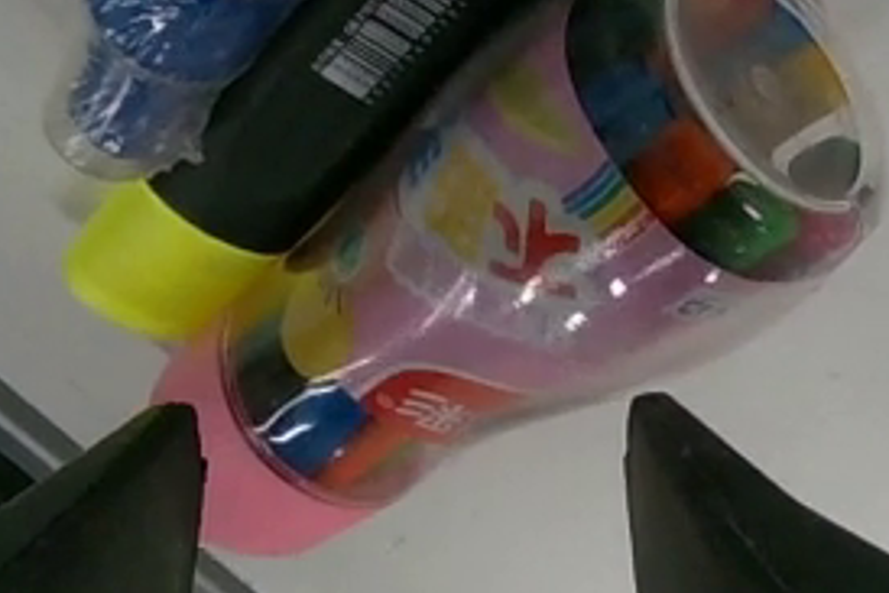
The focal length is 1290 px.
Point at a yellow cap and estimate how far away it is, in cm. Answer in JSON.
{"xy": [167, 260], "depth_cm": 19.7}
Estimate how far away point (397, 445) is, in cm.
18.3
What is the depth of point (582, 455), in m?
0.254
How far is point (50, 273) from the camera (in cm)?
23.1
